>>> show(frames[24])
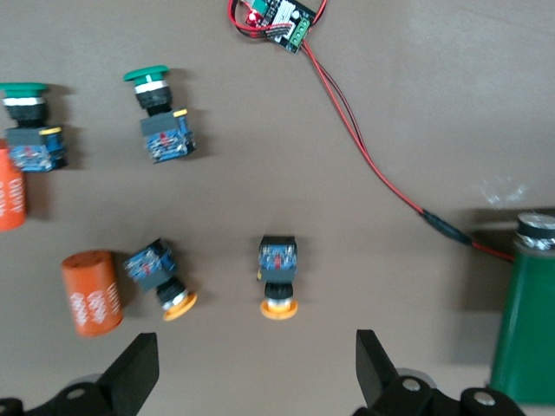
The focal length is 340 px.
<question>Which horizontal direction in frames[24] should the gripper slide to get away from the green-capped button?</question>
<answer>right</answer>
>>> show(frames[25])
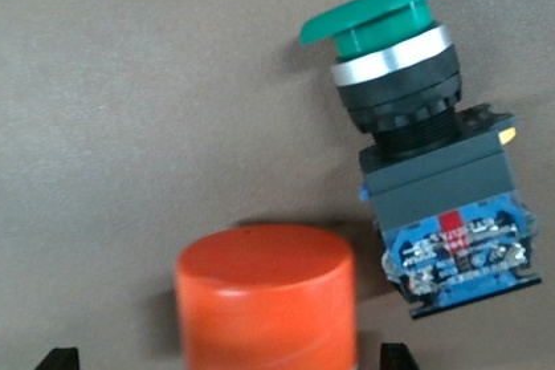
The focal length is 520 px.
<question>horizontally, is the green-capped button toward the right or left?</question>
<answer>right</answer>
